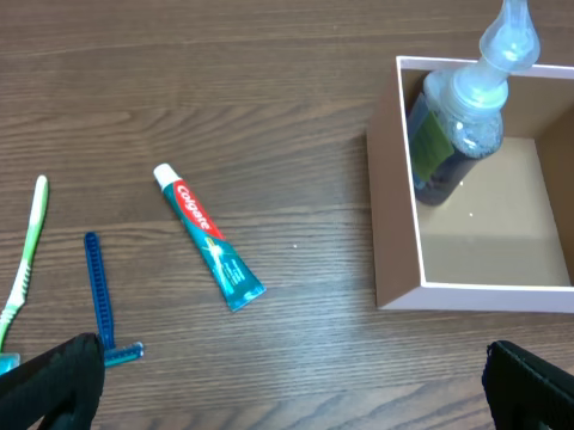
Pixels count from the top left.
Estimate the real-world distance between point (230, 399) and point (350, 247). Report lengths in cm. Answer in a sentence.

The 3D distance between point (230, 399) and point (350, 247) comes to 16.0 cm.

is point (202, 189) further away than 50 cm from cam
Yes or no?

No.

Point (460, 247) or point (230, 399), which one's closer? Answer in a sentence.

Between point (230, 399) and point (460, 247), the one that comes first in depth is point (230, 399).

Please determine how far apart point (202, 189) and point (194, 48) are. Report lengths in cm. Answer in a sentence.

Measured point to point, point (202, 189) and point (194, 48) are 17.4 cm apart.

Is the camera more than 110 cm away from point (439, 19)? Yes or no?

No.

